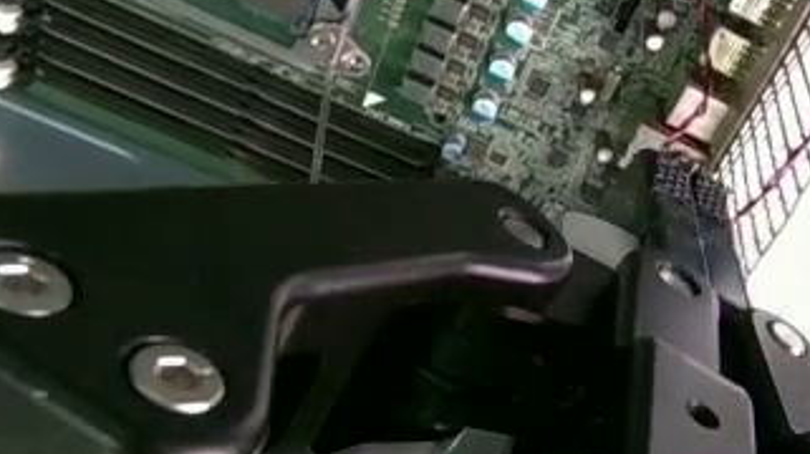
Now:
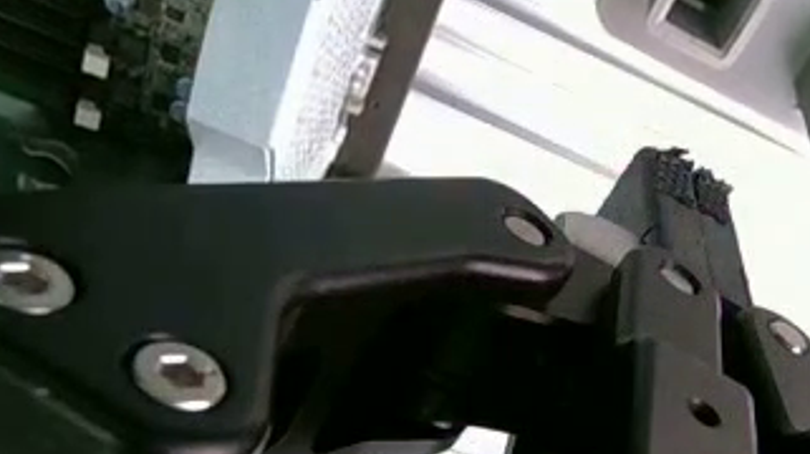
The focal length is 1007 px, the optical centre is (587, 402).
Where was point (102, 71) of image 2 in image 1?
hidden
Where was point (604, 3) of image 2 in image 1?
out of view
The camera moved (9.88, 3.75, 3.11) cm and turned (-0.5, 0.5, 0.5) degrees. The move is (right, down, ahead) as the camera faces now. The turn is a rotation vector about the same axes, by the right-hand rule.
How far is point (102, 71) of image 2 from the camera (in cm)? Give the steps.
Match in image 1: hidden, so can't triangulate
Depth by eye: about 31.8 cm
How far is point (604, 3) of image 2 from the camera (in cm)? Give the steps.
Match in image 1: out of view, so can't triangulate
Depth by eye: about 33.2 cm
